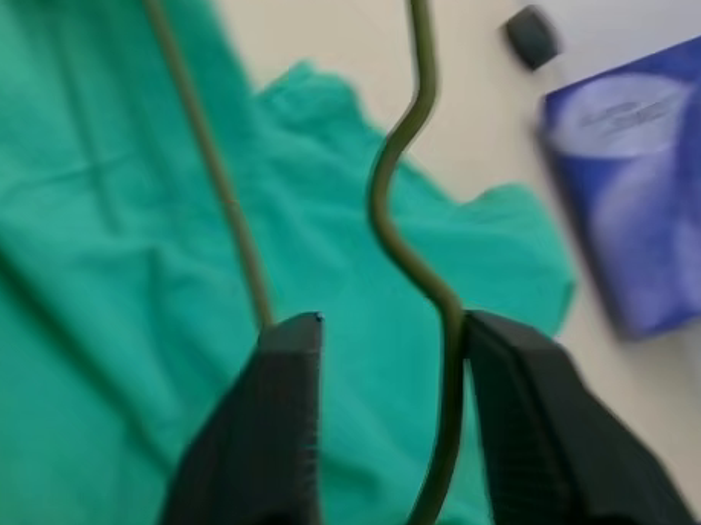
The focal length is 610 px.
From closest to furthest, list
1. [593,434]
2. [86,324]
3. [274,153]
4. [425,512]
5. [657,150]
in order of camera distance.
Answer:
[593,434]
[425,512]
[86,324]
[274,153]
[657,150]

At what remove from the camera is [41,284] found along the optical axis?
16.7 centimetres

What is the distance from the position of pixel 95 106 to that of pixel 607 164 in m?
0.456

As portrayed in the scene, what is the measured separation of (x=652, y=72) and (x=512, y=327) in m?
0.545

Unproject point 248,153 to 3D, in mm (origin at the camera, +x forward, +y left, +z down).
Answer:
(263, 45, -48)

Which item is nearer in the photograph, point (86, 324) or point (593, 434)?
point (593, 434)

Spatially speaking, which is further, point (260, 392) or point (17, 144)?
point (17, 144)

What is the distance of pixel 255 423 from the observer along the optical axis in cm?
6.7

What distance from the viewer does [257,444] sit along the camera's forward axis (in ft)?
0.212

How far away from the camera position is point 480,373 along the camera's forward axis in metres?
0.088

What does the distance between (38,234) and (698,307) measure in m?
0.497

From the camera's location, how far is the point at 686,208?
51.1 cm

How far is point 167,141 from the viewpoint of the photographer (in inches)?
9.51

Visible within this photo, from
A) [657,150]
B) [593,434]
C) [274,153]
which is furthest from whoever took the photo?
[657,150]

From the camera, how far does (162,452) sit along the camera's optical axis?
0.579 ft

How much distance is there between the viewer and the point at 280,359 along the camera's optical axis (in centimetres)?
7.7

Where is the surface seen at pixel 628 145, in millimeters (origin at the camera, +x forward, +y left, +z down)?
(538, -244, -103)

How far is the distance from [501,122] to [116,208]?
0.426 m

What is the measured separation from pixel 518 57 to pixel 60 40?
1.793ft

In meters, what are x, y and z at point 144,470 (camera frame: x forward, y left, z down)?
(0.175, 0.061, 0.062)

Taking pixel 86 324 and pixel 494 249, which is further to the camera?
pixel 494 249

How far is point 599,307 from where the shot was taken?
0.539 meters

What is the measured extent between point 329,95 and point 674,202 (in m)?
0.341
